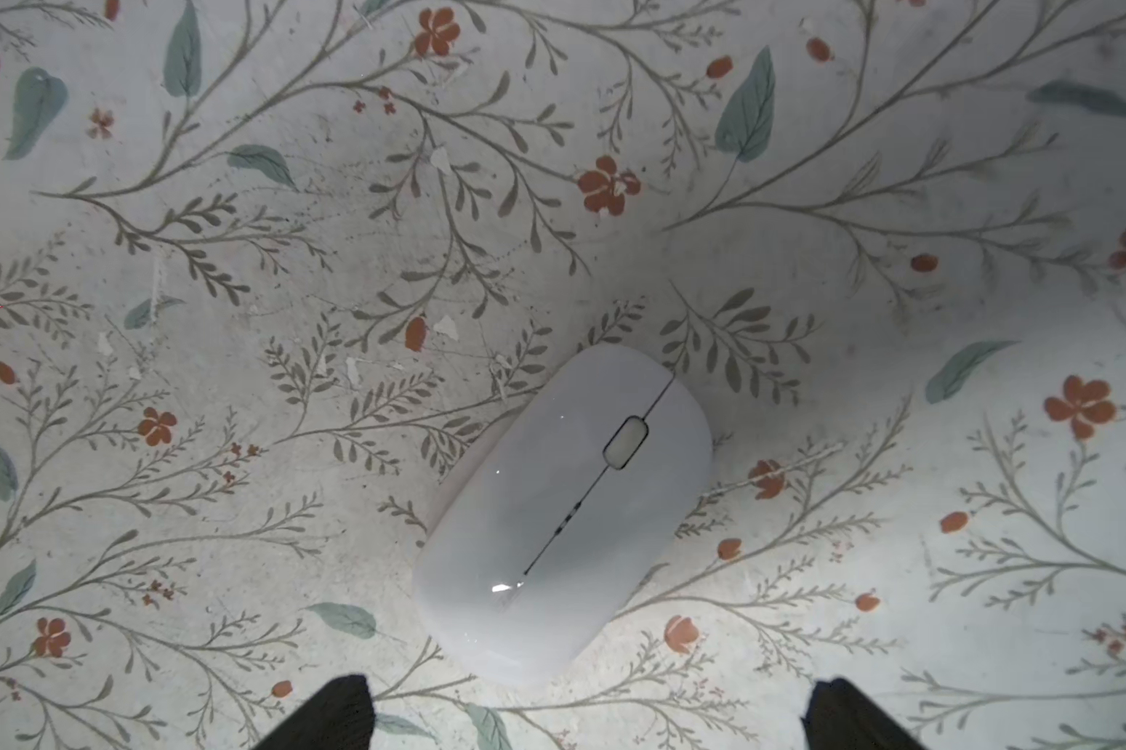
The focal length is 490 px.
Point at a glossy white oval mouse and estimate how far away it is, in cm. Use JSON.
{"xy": [568, 508], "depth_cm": 14.1}
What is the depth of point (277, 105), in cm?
17.3
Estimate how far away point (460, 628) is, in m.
0.147
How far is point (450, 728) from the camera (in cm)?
17.6
